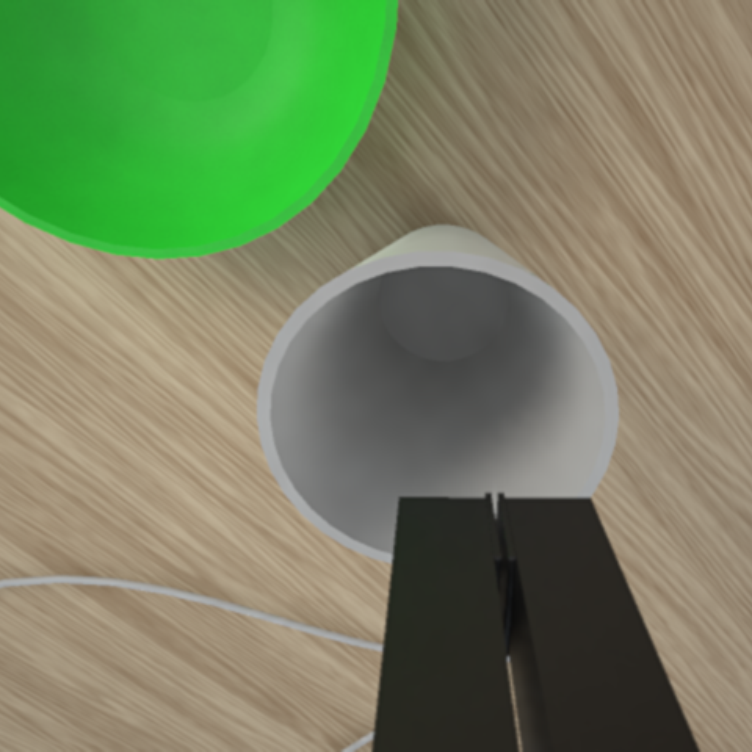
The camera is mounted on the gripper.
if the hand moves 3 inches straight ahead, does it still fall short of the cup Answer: Yes
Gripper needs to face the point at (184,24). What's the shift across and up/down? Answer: Left by 3.5 inches, up by 3.8 inches
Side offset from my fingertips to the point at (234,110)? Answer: Left by 3.1 inches
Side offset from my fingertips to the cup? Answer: Left by 0.4 inches
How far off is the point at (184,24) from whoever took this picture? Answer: 7.2 inches
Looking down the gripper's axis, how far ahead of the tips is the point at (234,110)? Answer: 5.3 inches
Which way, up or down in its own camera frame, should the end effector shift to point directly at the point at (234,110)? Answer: Up
